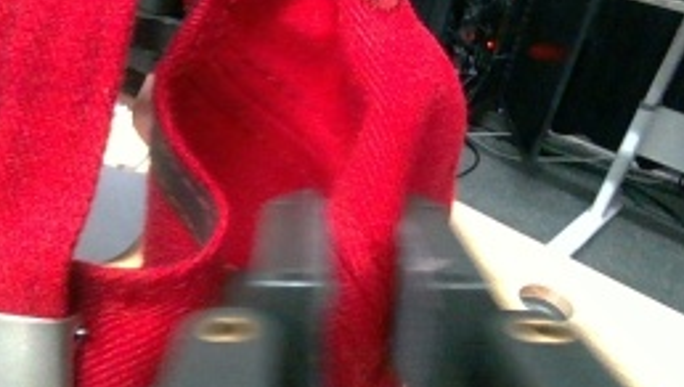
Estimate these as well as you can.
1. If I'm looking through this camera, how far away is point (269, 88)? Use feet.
0.3 ft
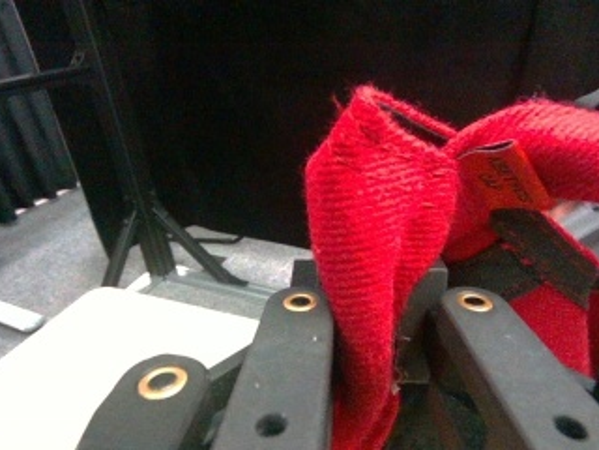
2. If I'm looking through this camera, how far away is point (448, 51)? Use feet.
3.2 ft
